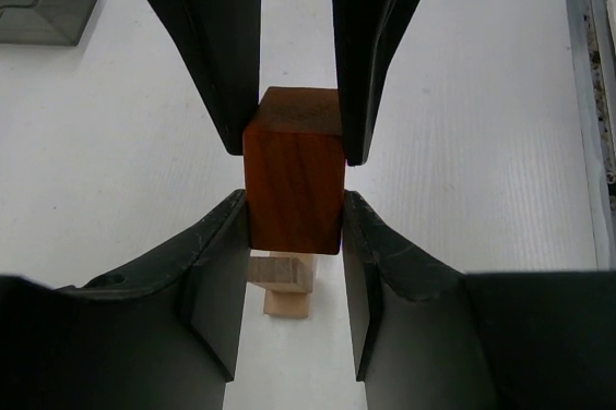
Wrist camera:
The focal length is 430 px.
Is the orange block seen at (292, 140) narrow enough to fit in a gripper that opens to 1 centimetre?
a. Yes
b. No
-> b
Moving the orange block seen at (292, 140) toward the translucent dark grey bin seen at (37, 0): up or down, as seen in the picture?
a. down
b. up
-> b
The translucent dark grey bin seen at (37, 0) doesn't move. Which way, right or left, does the orange block seen at (292, 140) need to travel in the image to reach it?
a. left
b. right
-> a
relative to the camera, is the orange block seen at (292, 140) farther or closer than the translucent dark grey bin seen at (37, 0)?
a. closer
b. farther
-> a
